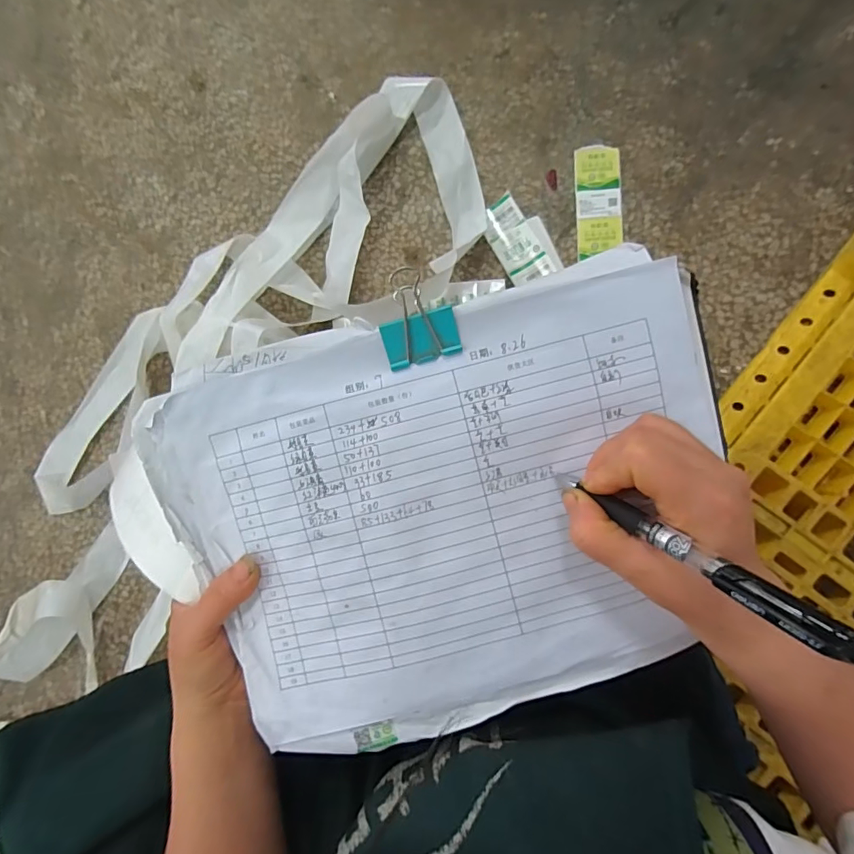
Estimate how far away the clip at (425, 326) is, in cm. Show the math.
Edge pixels: (401, 267), (429, 362)
Real size ≈ 5.4 cm
Size in the image = sqrt((429 - 401)^2 + (362 - 267)^2) = 99 px
Focal length ≈ 480 px
Distance = focal length * real size / size in the image = 480 * 5.4 / 99 = 26.2 cm
